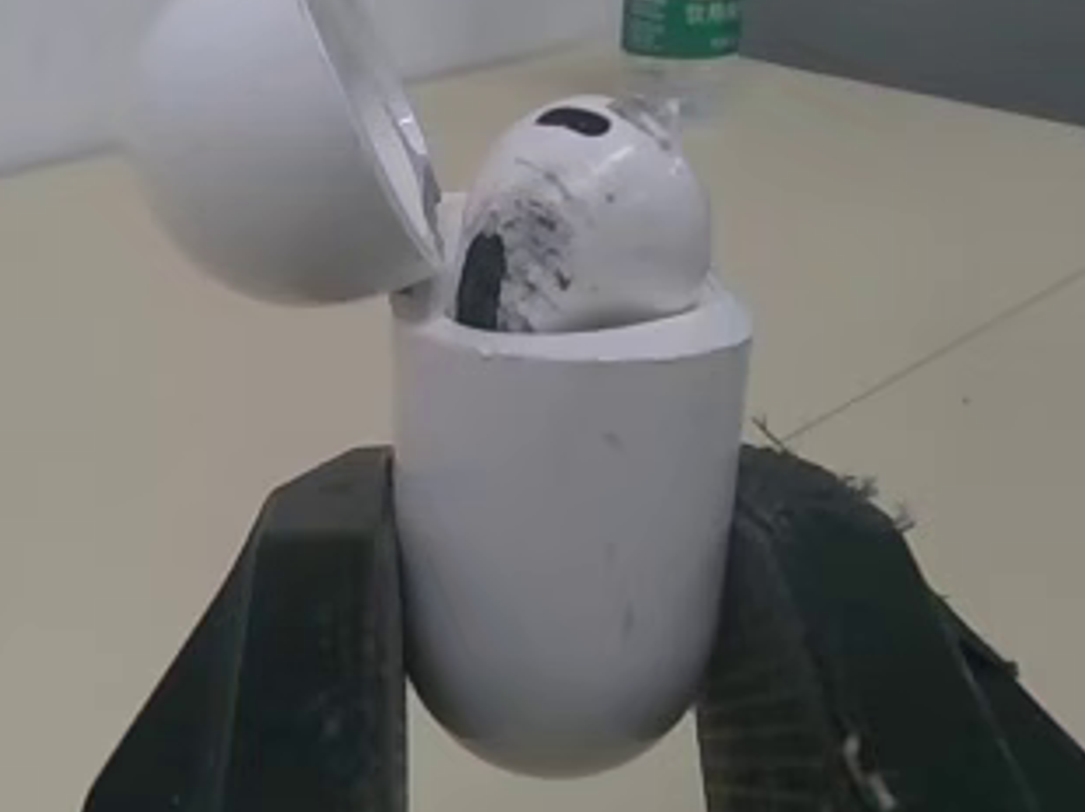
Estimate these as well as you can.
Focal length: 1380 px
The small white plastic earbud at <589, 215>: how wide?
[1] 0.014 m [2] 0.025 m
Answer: 1
